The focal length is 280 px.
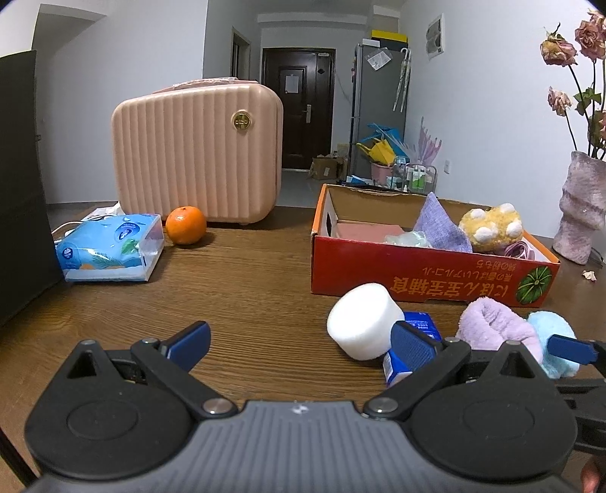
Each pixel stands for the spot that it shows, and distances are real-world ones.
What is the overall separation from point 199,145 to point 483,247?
1.414ft

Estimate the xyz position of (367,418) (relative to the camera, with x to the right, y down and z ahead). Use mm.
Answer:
(15, 37, 55)

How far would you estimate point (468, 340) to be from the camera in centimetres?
19.3

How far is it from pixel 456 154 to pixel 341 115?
3145 millimetres

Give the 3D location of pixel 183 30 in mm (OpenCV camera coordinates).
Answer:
(-1118, -2115, 1883)

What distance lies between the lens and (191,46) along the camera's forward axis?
1.973 metres

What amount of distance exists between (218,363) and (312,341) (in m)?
0.085

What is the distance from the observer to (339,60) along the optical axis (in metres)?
3.697

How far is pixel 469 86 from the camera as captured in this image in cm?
121.3

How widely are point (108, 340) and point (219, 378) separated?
124 millimetres

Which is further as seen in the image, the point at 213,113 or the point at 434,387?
the point at 213,113

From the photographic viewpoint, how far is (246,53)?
319.9 cm

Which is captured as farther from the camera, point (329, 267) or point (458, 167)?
point (458, 167)

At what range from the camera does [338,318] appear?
220 mm

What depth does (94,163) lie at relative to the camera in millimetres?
2525

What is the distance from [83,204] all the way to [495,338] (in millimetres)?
3977

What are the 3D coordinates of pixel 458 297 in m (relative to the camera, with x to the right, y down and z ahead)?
(0.180, 0.051, 0.288)

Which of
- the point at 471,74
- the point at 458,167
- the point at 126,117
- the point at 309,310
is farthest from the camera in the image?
the point at 458,167

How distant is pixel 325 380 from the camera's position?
207mm

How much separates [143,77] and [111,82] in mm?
460

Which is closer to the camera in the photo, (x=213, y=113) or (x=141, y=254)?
(x=141, y=254)

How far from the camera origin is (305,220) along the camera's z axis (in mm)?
511

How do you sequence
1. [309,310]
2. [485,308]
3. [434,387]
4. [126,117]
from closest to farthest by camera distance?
[434,387], [485,308], [309,310], [126,117]
